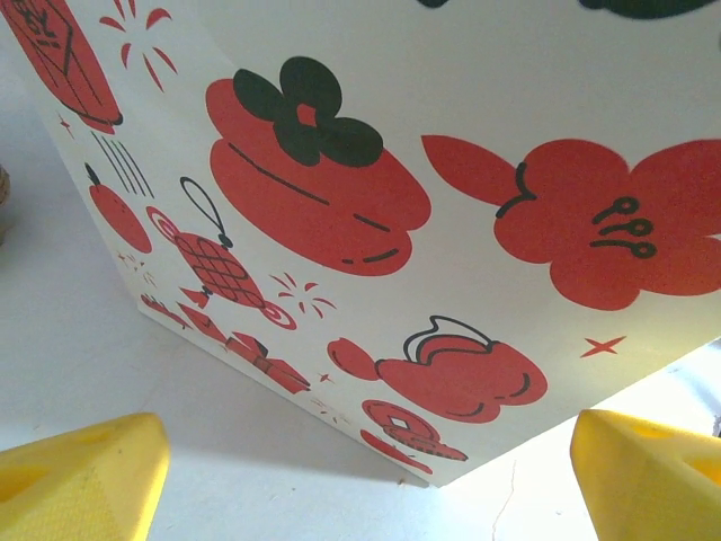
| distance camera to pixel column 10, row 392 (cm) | 23.8 |
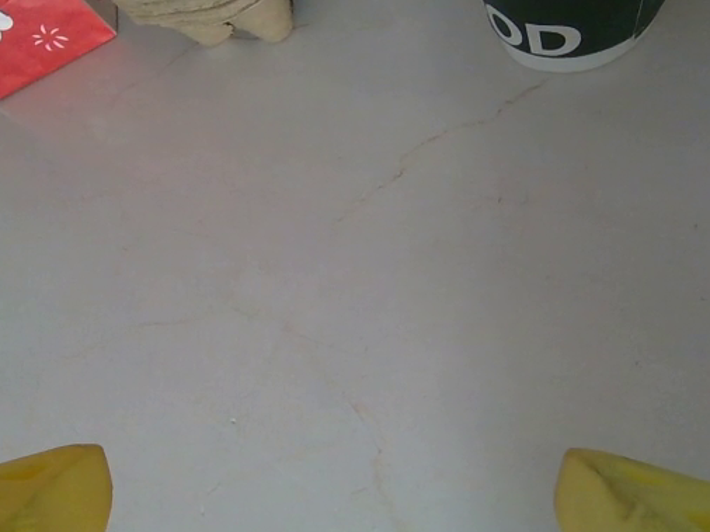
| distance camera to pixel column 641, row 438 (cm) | 16.9 |
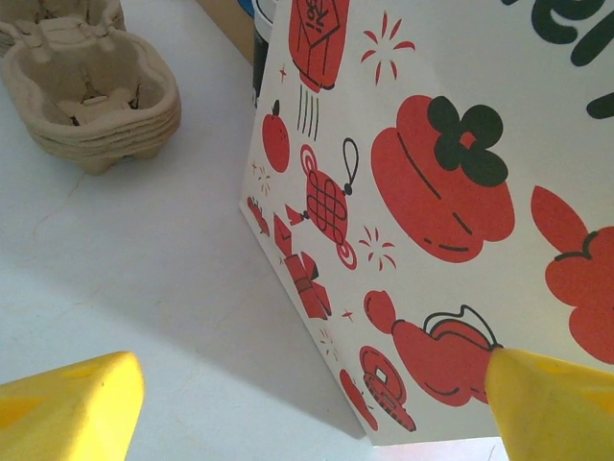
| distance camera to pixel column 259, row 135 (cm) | 23.7 |
